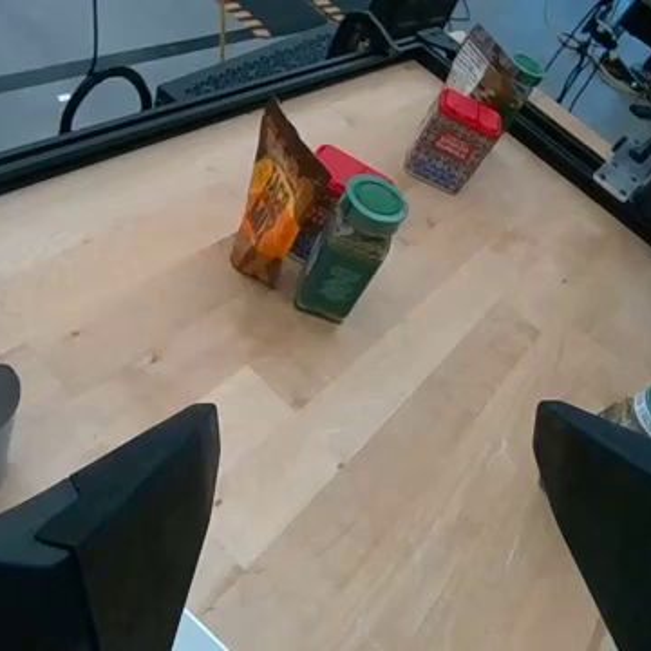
Q1. 100 mm wide hole, the green-lidded jar at pixel <353, 246> pass or not
[A] Yes [B] No
A1. [A] Yes

Q2. I need the length of the green-lidded jar at pixel <353, 246>.
[A] 509 mm [B] 238 mm [C] 111 mm
A2. [C] 111 mm

Q3. What is the distance between the camera and the green-lidded jar at pixel <353, 246>?
[A] 2511 mm [B] 1346 mm [C] 722 mm [D] 387 mm
A3. [D] 387 mm

